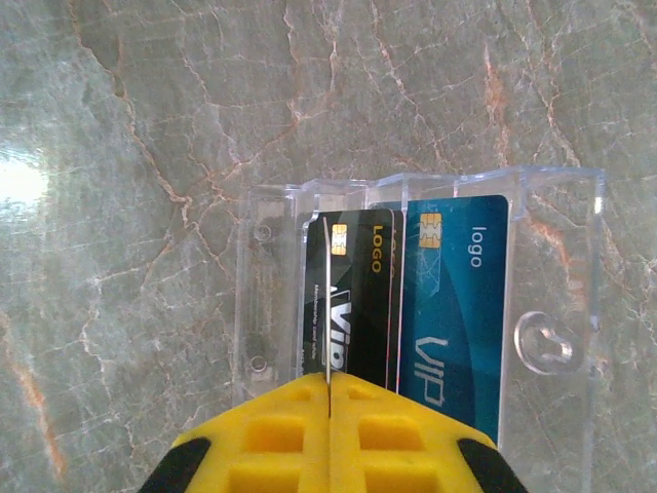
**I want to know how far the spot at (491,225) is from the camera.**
Around 110 mm.

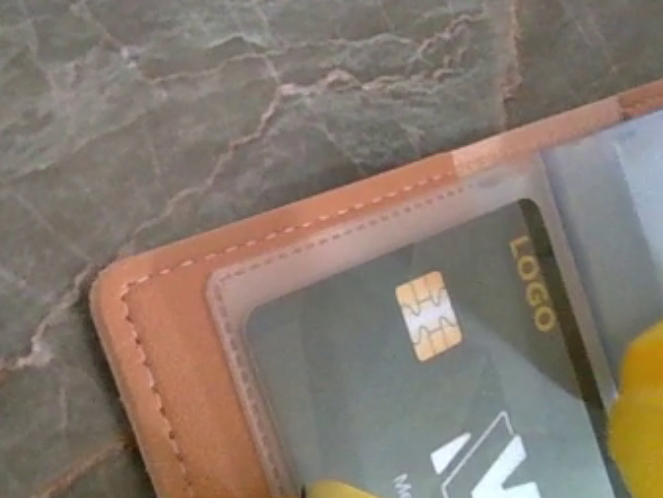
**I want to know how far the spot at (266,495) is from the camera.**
Around 97 mm.

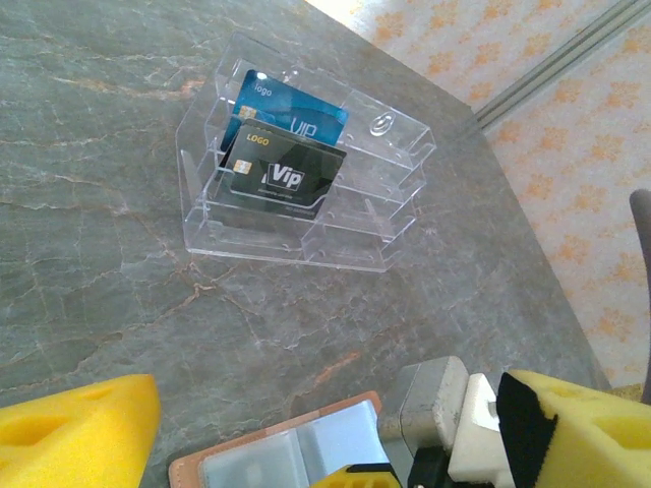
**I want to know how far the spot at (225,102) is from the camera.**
Around 245 mm.

